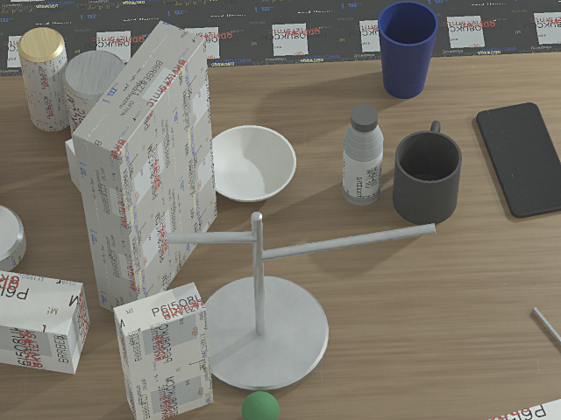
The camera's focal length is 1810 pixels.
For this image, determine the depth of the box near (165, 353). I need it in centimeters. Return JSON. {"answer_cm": 181}
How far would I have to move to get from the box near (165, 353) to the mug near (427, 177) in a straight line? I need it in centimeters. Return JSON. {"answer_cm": 44}
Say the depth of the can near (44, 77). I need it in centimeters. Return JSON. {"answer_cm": 206}
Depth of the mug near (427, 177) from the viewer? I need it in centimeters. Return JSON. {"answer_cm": 210}
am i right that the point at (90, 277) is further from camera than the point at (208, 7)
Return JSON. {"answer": false}
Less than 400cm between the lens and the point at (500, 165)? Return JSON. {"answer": true}
